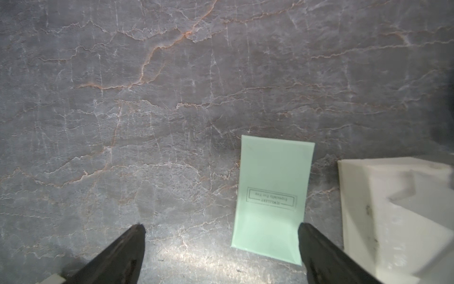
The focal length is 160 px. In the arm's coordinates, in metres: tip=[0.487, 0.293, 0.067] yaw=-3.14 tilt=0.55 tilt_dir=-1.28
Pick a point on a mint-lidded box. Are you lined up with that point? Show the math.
Mint-lidded box: pixel (272, 197)
Going straight down, the gripper lands at: (233, 203)
Error right in the picture ≈ 0.031 m
Error up in the picture ≈ 0.015 m
Picture right, in the arm's axes = (cos(yaw), sin(yaw)) = (cos(-3.14), sin(-3.14)) = (-1.000, -0.002)
Picture up, in the arm's axes = (-sin(yaw), cos(yaw)) = (0.002, -1.000)
Move = error right × picture right + error up × picture up = 0.031 × (-1.000, -0.002) + 0.015 × (0.002, -1.000) = (-0.031, -0.015) m
Target = tip + move = (0.487, 0.293) + (-0.031, -0.015) = (0.456, 0.278) m
Length of the move = √((-0.031)² + (-0.015)²) = 0.034 m
Lined up (within 0.02 m)? 0.034 ≥ 0.02, so no
